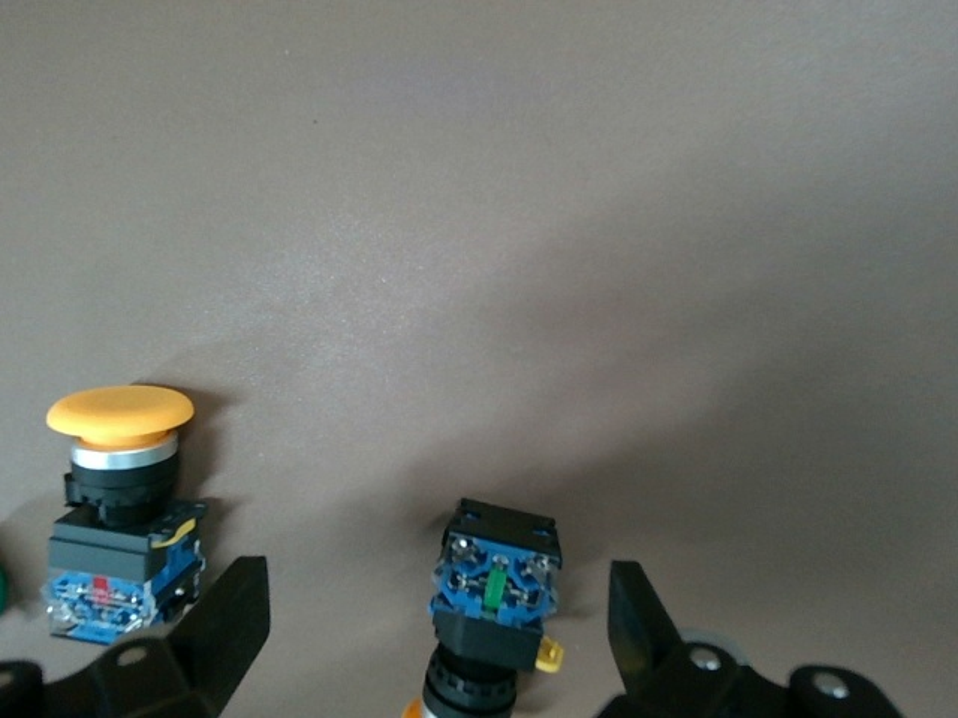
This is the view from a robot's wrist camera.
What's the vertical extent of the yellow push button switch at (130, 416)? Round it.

about 0.04 meters

